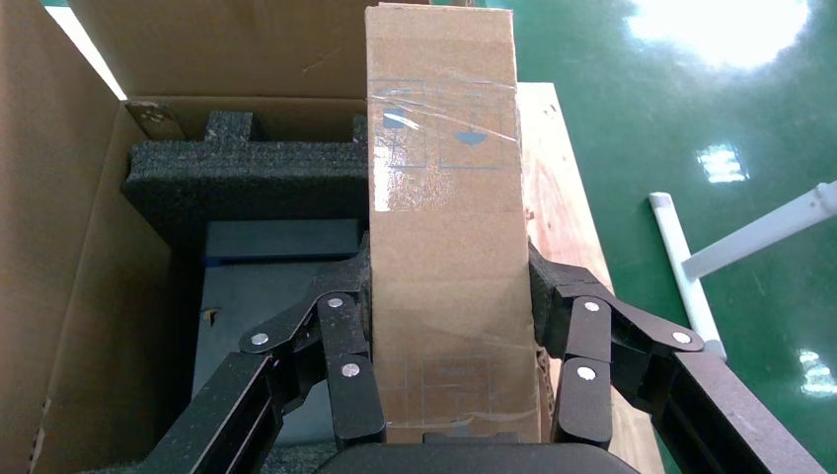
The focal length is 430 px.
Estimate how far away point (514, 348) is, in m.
0.139
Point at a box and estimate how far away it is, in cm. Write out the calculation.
Position in the image: (451, 298)
Edge pixels: (370, 229), (523, 219)
Size in the image = sqrt((523 - 370)^2 + (229 - 219)^2) = 153 px
Actual size: about 5.1 cm
Depth = focal length * actual size / size in the image = 430 * 5.1 / 153 = 14.3 cm
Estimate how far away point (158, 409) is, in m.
0.423
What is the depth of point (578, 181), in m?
1.187
